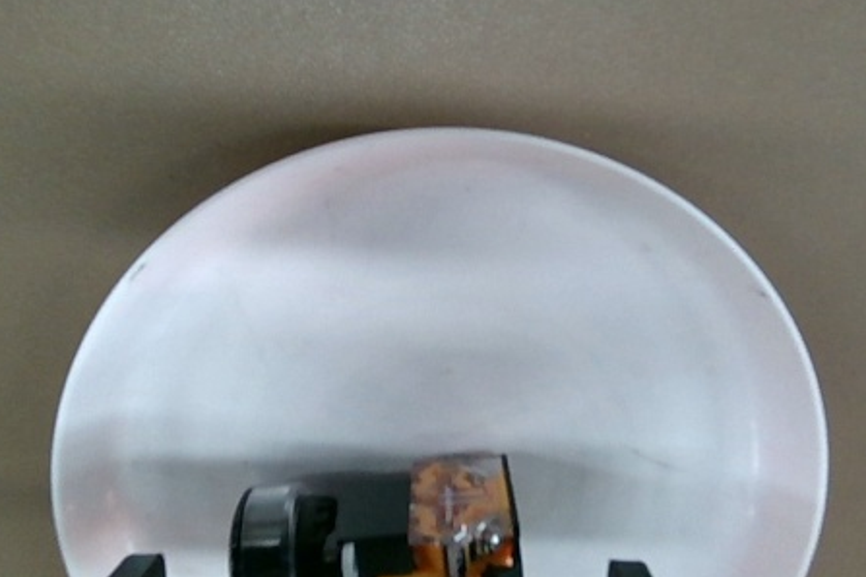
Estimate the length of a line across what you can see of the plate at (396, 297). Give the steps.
Real size: about 17.8 cm
Edge pixels: (55, 447), (826, 447)
Apparent size = 826 - 55 = 771 px
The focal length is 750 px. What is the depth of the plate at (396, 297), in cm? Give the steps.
Depth = focal length * real size / apparent size = 750 * 17.8 / 771 = 17.3 cm
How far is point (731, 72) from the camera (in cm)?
16.9
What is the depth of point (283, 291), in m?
0.177
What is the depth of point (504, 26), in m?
0.164
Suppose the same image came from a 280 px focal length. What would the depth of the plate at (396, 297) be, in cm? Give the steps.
Depth = focal length * real size / apparent size = 280 * 17.8 / 771 = 6.5 cm
